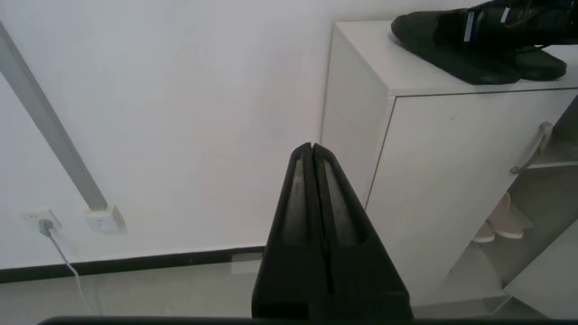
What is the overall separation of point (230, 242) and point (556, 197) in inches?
30.79

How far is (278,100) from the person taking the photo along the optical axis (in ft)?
1.914

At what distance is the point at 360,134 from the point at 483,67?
15.2 cm

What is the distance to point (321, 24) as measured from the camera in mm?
508

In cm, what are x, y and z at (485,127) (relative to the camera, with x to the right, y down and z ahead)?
(23.7, -4.5, 34.7)

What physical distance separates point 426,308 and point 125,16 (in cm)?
96.3

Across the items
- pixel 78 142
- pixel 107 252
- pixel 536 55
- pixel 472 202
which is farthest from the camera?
pixel 107 252

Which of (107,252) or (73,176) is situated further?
(107,252)

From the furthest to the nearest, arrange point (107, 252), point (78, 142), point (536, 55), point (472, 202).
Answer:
1. point (107, 252)
2. point (78, 142)
3. point (472, 202)
4. point (536, 55)

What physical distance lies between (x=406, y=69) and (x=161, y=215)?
0.658 m

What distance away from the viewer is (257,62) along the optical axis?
1.752ft

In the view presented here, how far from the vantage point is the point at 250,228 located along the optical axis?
82.5 cm

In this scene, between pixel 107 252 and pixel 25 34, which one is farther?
pixel 107 252

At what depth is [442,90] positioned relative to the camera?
301 mm

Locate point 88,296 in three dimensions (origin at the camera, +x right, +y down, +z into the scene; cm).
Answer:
(-56.0, 36.9, 81.2)

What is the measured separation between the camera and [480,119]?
0.337 metres

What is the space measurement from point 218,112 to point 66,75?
0.264m

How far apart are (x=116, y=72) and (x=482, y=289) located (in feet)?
3.179

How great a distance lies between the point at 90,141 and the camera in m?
0.585

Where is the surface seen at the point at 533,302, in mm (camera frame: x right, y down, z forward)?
(596, 335, 701)

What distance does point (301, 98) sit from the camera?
1.921 ft

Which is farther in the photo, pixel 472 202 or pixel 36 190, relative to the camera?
pixel 36 190

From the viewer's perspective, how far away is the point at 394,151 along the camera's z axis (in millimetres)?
346
